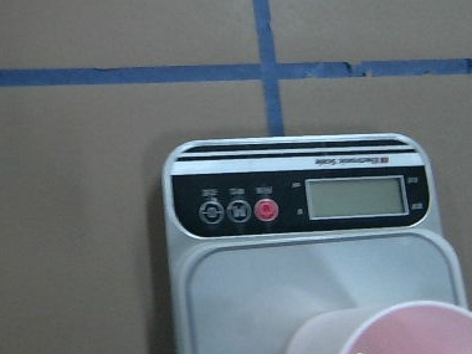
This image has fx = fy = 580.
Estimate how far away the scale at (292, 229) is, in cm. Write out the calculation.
Real span ~ 14.7 cm
Edge pixels: (172, 288), (457, 264)
Span in the image = sqrt((457 - 172)**2 + (288 - 264)**2) = 286 px
Depth = focal length * real span / span in the image = 580 * 14.7 / 286 = 29.8 cm
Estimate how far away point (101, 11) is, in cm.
34.1
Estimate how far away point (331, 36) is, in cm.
35.2
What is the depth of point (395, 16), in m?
0.359
